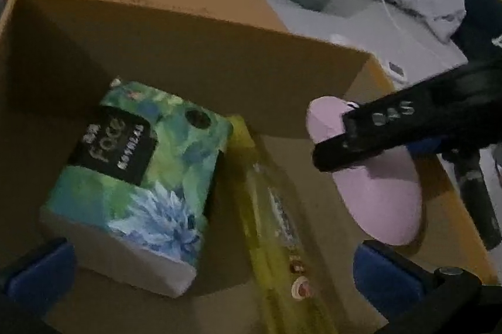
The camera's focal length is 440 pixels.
Which side of the pink mouse is the midpoint between the green tissue pack and the pink mouse, right or left?
left
Which horizontal direction in the camera image points from the pink mouse toward the green tissue pack: right or left?
left
